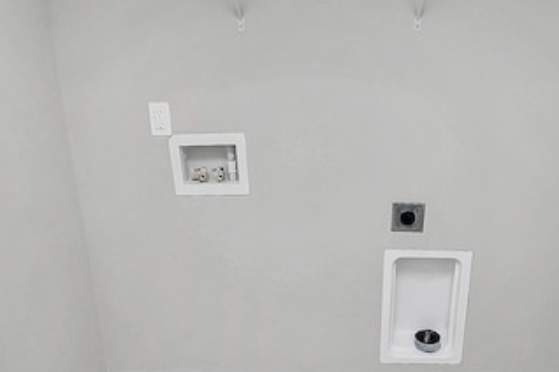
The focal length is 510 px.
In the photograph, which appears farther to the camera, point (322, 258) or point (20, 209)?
point (322, 258)

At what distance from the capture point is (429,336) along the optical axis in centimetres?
203

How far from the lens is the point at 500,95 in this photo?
5.34 ft

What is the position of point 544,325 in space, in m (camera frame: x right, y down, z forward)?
(1.05, 0.55, 1.91)

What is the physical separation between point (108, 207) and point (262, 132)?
0.65 meters

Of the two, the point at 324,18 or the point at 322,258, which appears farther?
the point at 322,258

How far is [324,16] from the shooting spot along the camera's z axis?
1.61 metres

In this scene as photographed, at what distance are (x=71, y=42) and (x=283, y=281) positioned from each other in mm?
1126

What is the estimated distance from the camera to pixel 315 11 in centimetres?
161

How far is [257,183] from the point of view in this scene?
1.84m

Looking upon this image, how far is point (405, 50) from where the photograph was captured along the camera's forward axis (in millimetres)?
1616

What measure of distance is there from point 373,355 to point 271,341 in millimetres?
420

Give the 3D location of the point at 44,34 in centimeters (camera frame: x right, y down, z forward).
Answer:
(-75, -49, 170)

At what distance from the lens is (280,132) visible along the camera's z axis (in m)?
1.76

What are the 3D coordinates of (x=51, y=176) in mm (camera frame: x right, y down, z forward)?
(-741, -34, 1752)

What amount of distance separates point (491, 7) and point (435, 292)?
43.7 inches

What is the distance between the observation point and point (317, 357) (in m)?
2.09

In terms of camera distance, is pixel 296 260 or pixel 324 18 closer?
pixel 324 18

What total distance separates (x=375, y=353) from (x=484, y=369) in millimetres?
452

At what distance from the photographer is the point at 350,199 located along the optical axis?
71.6 inches

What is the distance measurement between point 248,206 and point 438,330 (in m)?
0.96
